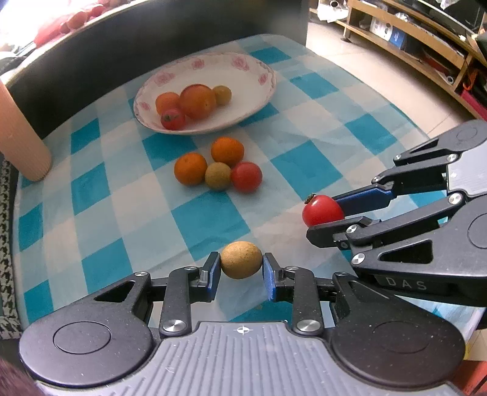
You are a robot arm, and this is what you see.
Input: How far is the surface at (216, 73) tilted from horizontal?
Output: approx. 13 degrees
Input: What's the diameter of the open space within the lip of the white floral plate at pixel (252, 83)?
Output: approx. 0.175 m
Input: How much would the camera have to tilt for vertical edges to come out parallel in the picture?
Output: approx. 62 degrees
